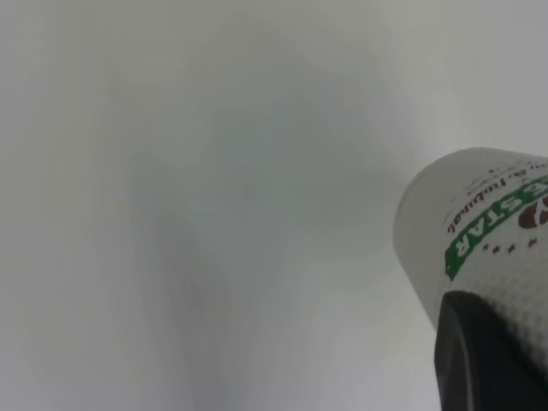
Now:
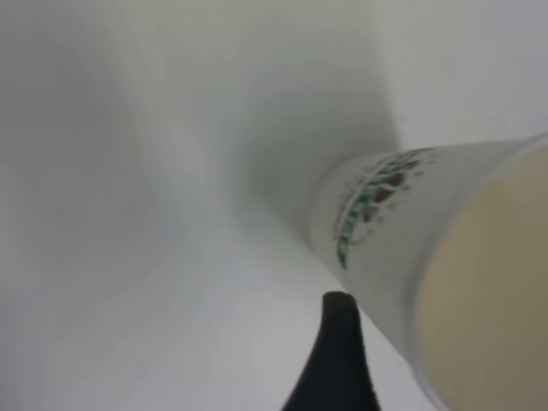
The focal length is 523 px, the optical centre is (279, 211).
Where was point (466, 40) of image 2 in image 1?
[504, 145]
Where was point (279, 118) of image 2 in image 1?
[352, 203]
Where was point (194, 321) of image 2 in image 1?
[291, 341]
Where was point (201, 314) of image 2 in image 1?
[295, 336]
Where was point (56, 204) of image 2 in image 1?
[210, 254]
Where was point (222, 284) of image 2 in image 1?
[310, 317]
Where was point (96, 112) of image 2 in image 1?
[235, 200]
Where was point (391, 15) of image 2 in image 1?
[438, 131]
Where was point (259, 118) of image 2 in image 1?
[338, 203]
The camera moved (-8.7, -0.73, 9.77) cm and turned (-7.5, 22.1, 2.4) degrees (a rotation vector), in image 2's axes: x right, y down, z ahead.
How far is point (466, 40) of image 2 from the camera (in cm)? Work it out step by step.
In image 1: (504, 145)
Lens distortion: small
Without the rotation = (504, 145) rotated by (7.5, -22.1, -2.4) degrees = (288, 77)
Parallax in x = 288 - 466 = -178 px
Pixels from centre = 288 - 279 = 9 px
Depth = (focal length * move right - pixels from centre * move ahead) / parallax = (523 * (-8.7) - 9 * 9.77) / (-178) = (-4550.1 - 87.93) / (-178) = -4638.03 / (-178) = 26.1 cm
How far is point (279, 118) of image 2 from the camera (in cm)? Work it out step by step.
In image 1: (352, 203)
Lens distortion: small
Without the rotation = (352, 203) rotated by (7.5, -22.1, -2.4) degrees = (145, 133)
Parallax in x = 145 - 279 = -134 px
Pixels from centre = 145 - 279 = -134 px
Depth = (focal length * move right - pixels from centre * move ahead) / parallax = (523 * (-8.7) - (-134) * 9.77) / (-134) = (-4550.1 - (-1309.18)) / (-134) = -3240.92 / (-134) = 24.2 cm
